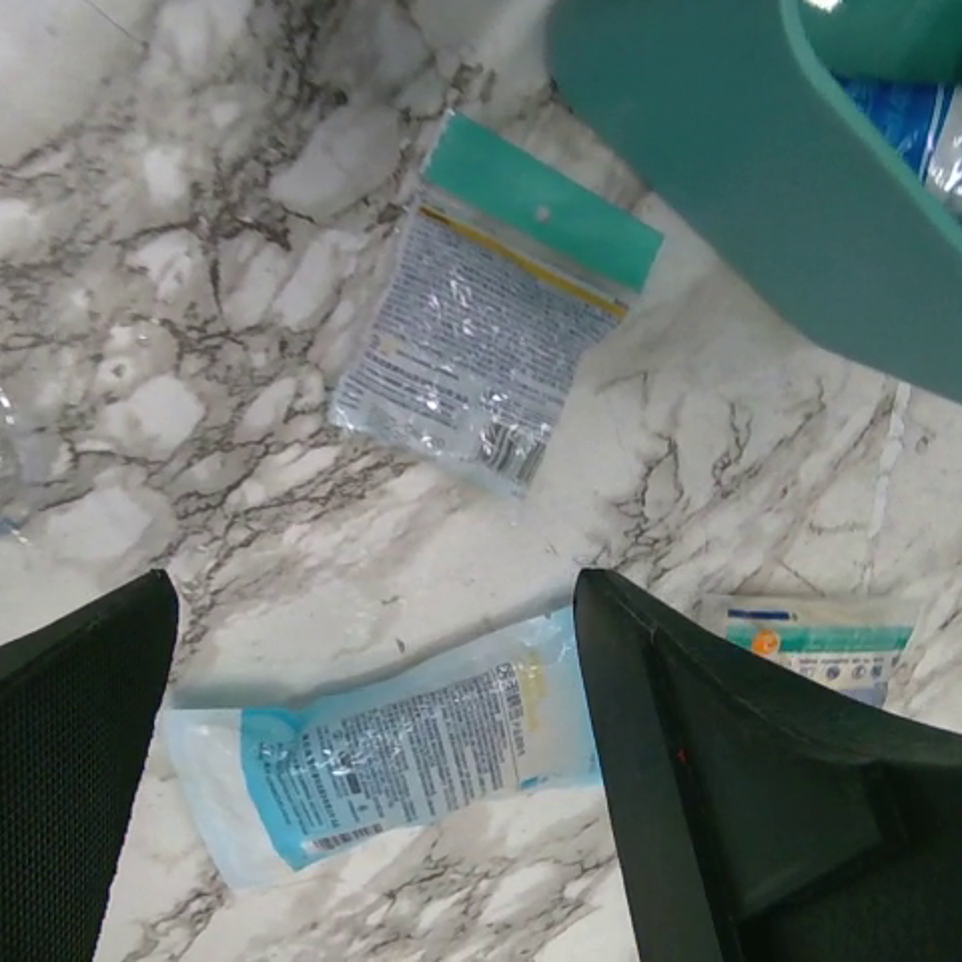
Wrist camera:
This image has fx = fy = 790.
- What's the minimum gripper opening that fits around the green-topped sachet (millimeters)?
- About 65mm across.
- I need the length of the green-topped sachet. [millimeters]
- around 92mm
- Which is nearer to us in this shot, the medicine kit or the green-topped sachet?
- Going with the medicine kit.
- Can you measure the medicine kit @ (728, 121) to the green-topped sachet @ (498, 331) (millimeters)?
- My estimate is 95mm.
